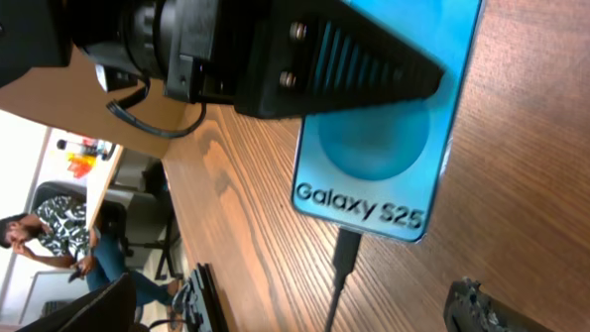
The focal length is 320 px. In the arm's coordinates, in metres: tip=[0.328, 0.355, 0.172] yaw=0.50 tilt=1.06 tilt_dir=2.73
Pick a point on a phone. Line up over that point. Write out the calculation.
Phone: pixel (372, 152)
Spot straight below the gripper: (493, 292)
Error right in the image ~ -0.002 m
Error up in the image ~ 0.063 m
Image right, in the arm's axes = (cos(yaw), sin(yaw)) = (cos(0.50), sin(0.50)) = (0.878, 0.479)
Image up, in the arm's axes = (-sin(yaw), cos(yaw)) = (-0.479, 0.878)
Move = error right * image right + error up * image up = -0.002 * (0.878, 0.479) + 0.063 * (-0.479, 0.878) = (-0.032, 0.054) m
Goal = tip + move = (0.328, 0.355) + (-0.032, 0.054) = (0.296, 0.409) m
Distance to move = sqrt((-0.032)**2 + 0.054**2) = 0.063 m
Lined up already (within 0.02 m)? 0.063 >= 0.02, so no
